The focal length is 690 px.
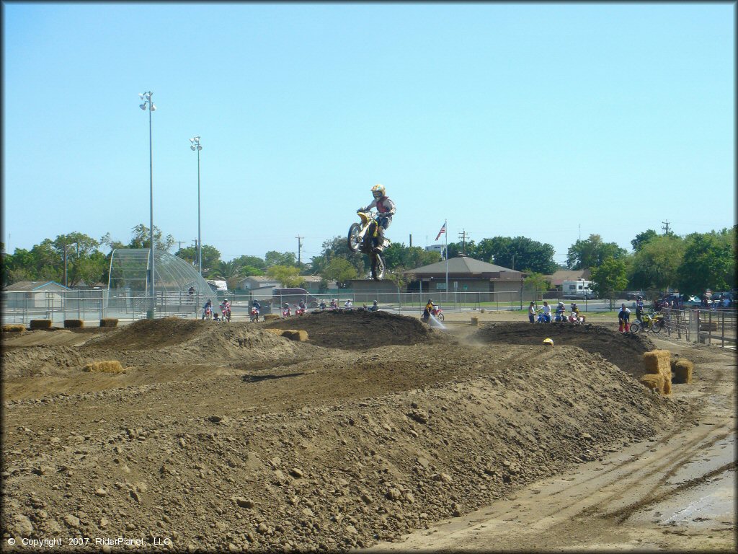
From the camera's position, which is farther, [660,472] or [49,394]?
[49,394]

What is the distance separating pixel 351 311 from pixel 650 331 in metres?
17.0

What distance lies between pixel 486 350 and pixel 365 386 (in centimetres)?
660

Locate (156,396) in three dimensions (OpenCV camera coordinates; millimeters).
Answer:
(-4832, 2706, 15641)

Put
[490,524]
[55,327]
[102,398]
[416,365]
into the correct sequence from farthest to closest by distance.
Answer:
[55,327]
[416,365]
[102,398]
[490,524]

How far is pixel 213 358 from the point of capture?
26.4m

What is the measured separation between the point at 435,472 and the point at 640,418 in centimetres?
739

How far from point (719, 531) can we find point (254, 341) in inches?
862

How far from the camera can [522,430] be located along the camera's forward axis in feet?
44.1

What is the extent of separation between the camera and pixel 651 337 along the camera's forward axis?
36812 millimetres

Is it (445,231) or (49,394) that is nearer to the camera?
(49,394)

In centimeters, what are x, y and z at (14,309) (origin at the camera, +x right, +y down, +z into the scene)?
(-2251, 208, 4381)

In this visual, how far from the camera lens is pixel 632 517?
9.42 metres

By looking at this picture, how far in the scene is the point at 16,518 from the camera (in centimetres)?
726

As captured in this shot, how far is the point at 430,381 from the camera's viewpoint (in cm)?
1611

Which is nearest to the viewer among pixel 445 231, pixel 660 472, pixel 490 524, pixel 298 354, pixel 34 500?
pixel 34 500

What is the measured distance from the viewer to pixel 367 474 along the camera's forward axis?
10.2 meters

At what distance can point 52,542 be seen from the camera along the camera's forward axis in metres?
7.23

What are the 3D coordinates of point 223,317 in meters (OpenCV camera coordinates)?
(-10.39, 2.91, 49.34)

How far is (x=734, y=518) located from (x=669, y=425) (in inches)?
294

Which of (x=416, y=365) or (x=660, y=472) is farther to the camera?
(x=416, y=365)

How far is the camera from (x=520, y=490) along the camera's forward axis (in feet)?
36.7

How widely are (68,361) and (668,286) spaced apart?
58.9 meters
